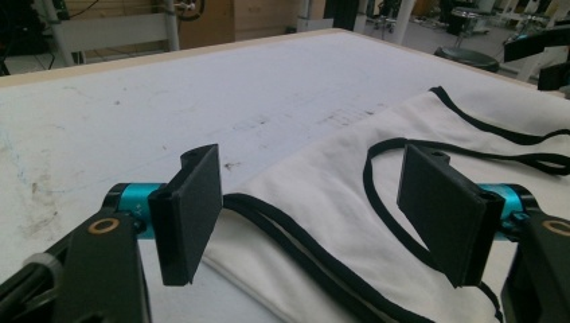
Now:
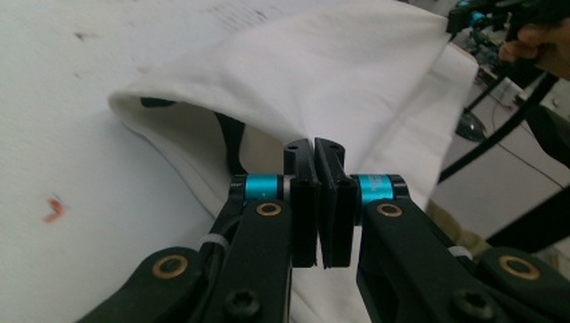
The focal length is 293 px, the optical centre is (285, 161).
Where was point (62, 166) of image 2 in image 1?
[232, 308]
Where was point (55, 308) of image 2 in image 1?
out of view
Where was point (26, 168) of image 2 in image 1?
[204, 313]
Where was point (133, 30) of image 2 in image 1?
[267, 152]
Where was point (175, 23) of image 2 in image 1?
[299, 138]
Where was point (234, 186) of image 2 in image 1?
on the gripper
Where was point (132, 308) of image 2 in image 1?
on the gripper
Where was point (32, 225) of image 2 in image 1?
out of view
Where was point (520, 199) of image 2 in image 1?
out of view
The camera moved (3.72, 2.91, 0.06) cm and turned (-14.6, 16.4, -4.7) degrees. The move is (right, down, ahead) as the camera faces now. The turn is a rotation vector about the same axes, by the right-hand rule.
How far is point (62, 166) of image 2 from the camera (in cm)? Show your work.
Same point in image 1: (232, 308)
Lens distortion: small
Corrected for the turn = (232, 308) rotated by (14.6, -16.4, 4.7) degrees = (138, 225)
Parallax in x = 138 - 62 = 76 px
Pixels from centre = 138 - 285 = -147 px
Depth = (focal length × move right - pixels from centre × move ahead) / parallax = (293 × 3.72 - (-147) × 0.06) / 76 = (1089.96 - (-8.82)) / 76 = 1098.78 / 76 = 14.5 cm
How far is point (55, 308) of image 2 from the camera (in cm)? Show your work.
Same point in image 1: out of view, so can't triangulate
Depth by eye ≈ 10.7 cm
